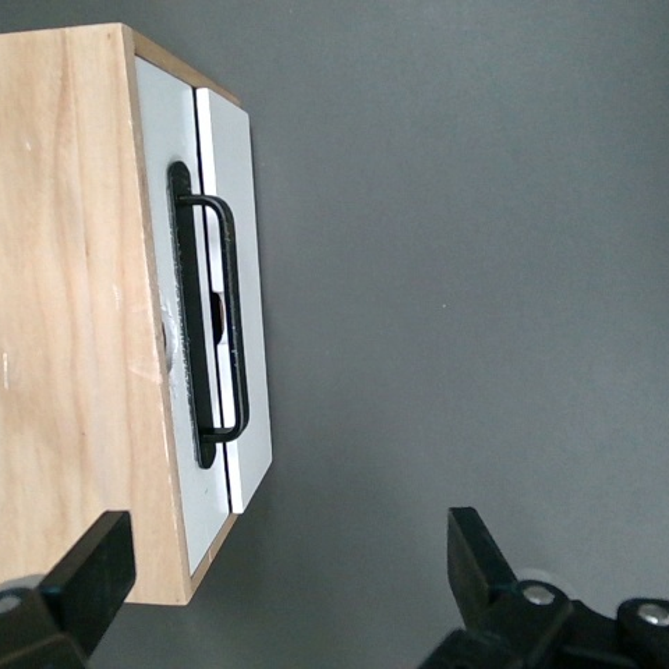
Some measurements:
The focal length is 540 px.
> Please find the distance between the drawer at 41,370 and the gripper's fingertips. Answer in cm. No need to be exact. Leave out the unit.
23
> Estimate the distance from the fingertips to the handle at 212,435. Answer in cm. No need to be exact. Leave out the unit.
22
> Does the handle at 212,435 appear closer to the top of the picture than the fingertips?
yes
